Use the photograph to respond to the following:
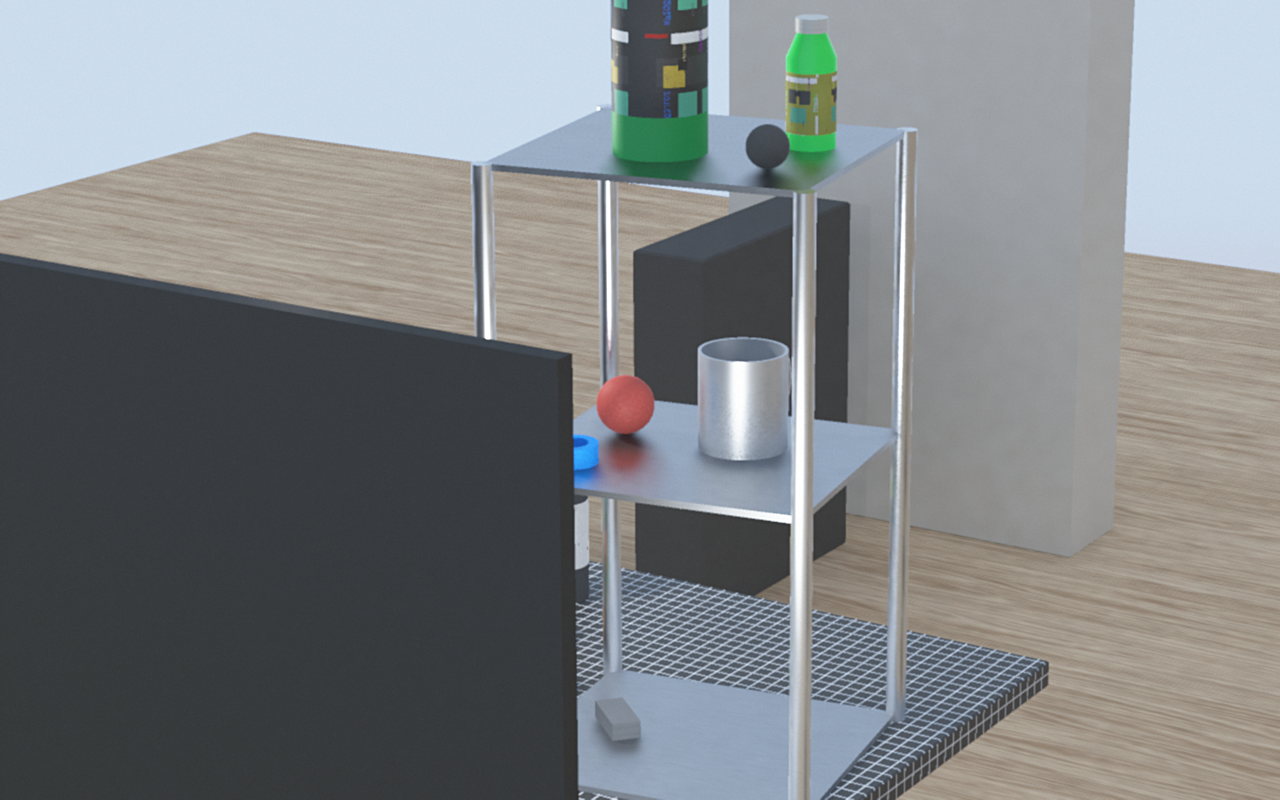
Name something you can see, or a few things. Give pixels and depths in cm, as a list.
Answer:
- ball (767, 146): 260.2 cm

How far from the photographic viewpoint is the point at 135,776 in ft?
8.456

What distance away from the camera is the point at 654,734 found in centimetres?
291.0

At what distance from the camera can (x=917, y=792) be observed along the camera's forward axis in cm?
447.0

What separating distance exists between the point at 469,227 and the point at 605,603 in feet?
16.329

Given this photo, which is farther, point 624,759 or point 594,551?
point 594,551

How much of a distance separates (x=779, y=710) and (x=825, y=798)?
7.90 inches

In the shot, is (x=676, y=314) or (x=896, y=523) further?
(x=676, y=314)

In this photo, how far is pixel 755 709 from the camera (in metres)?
2.968

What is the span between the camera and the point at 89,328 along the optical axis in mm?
2471

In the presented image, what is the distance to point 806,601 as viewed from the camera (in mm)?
2640

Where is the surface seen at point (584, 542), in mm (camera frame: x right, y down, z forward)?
(-61, 157, 3264)

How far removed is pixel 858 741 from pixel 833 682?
6.57 inches

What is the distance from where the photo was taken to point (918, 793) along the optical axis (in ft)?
14.654

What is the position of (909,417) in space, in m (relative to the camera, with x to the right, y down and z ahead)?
(0.261, 0.017, 2.861)

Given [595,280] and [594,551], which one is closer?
[594,551]

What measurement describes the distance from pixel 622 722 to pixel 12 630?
24.26 inches

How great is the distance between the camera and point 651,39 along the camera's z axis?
2.624 metres
